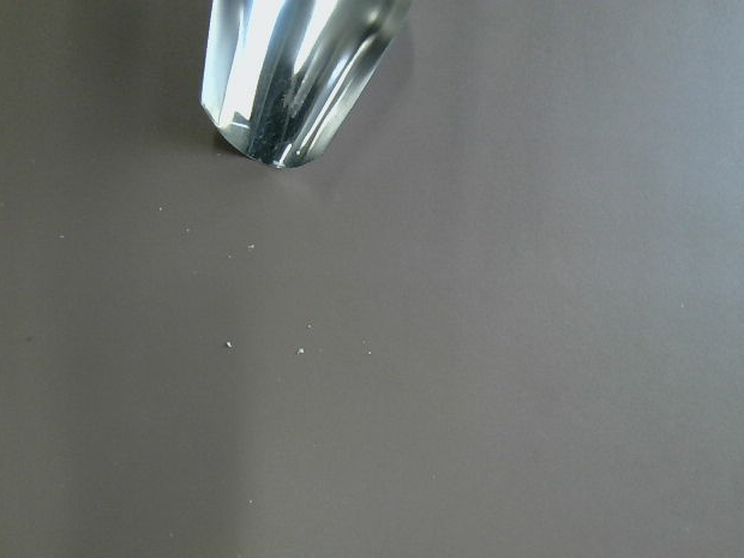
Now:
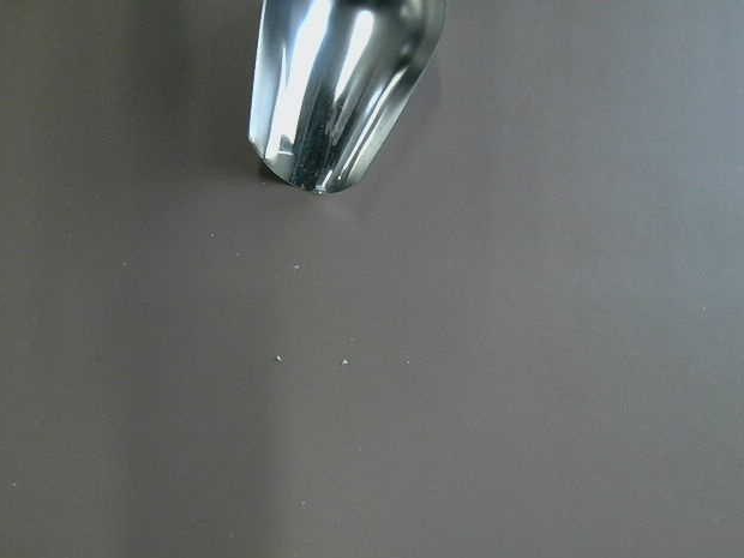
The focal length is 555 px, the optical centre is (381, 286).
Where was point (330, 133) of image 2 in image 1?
[289, 105]
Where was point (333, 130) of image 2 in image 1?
[292, 101]
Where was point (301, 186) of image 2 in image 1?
[259, 159]
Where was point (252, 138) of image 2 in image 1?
[205, 103]
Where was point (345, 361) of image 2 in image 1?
[300, 350]
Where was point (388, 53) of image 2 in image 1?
[355, 19]
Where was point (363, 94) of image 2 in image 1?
[327, 62]
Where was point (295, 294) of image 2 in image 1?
[249, 276]
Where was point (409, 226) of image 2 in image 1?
[374, 207]
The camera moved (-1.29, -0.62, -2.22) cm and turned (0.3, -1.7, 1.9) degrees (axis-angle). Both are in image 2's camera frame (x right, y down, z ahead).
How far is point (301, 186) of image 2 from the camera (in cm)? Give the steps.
Match in image 1: (259, 159)
Lens distortion: small
Corrected for the turn = (259, 159) rotated by (-0.3, 1.7, -1.9) degrees = (272, 167)
Parallax in x = 272 - 301 = -29 px
Pixels from centre = 272 - 381 = -109 px
Depth = (focal length * move right - pixels from centre * move ahead) / parallax = (555 * (-1.29) - (-109) * (-2.22)) / (-29) = (-715.95 - 241.98) / (-29) = -957.93 / (-29) = 33.0 cm
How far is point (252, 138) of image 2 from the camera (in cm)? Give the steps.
Match in image 1: (205, 103)
Lens distortion: small
Corrected for the turn = (205, 103) rotated by (-0.3, 1.7, -1.9) degrees = (217, 113)
Parallax in x = 217 - 252 = -35 px
Pixels from centre = 217 - 381 = -164 px
Depth = (focal length * move right - pixels from centre * move ahead) / parallax = (555 * (-1.29) - (-164) * (-2.22)) / (-35) = (-715.95 - 364.08) / (-35) = -1080.03 / (-35) = 30.9 cm
